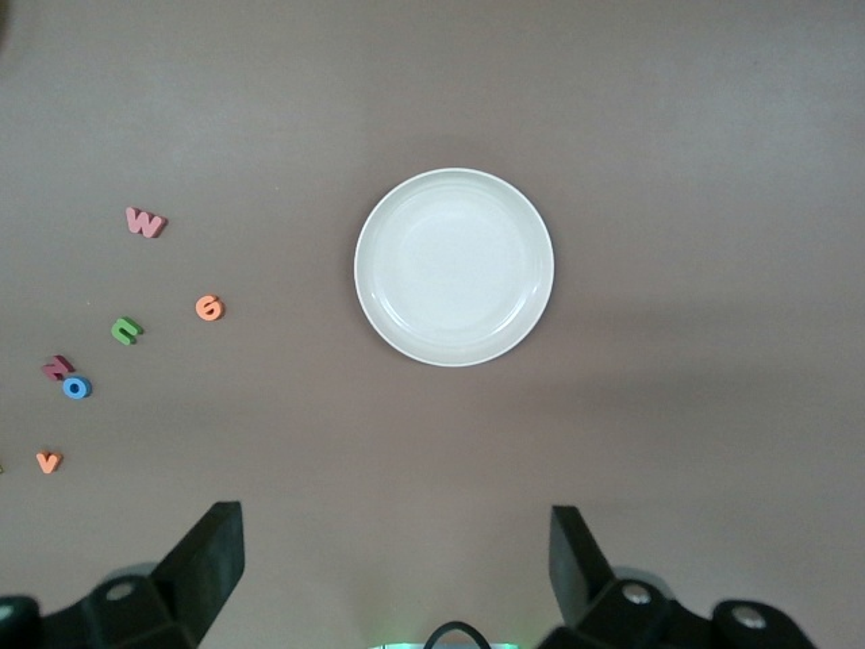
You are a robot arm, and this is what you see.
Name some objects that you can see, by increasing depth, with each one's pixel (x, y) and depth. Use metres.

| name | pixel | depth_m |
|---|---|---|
| pink letter w | [149, 226] | 0.526 |
| white plate | [454, 267] | 0.540 |
| orange number 6 | [210, 308] | 0.552 |
| blue letter o | [75, 387] | 0.574 |

